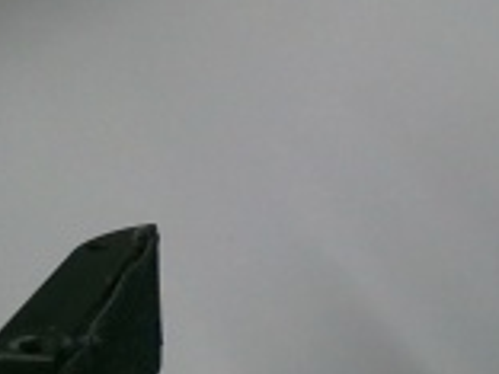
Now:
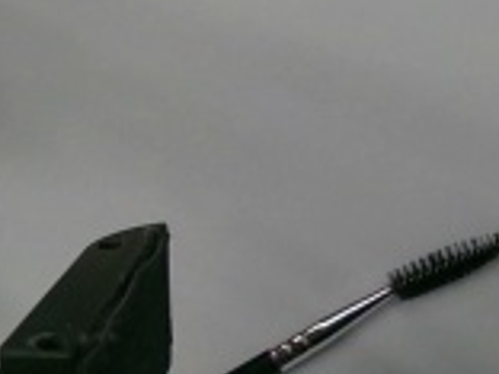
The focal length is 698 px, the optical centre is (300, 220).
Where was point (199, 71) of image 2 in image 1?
out of view
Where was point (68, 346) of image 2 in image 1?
on the gripper
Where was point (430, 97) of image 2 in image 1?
out of view
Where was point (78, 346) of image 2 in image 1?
on the gripper
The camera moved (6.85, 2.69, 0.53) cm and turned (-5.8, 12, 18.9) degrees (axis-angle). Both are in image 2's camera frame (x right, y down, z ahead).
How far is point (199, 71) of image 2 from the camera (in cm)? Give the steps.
Match in image 1: out of view, so can't triangulate
Estimated depth: about 19.5 cm
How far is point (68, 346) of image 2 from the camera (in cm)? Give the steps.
Match in image 1: it moves with the camera, so can't triangulate
Estimated depth: about 7.0 cm
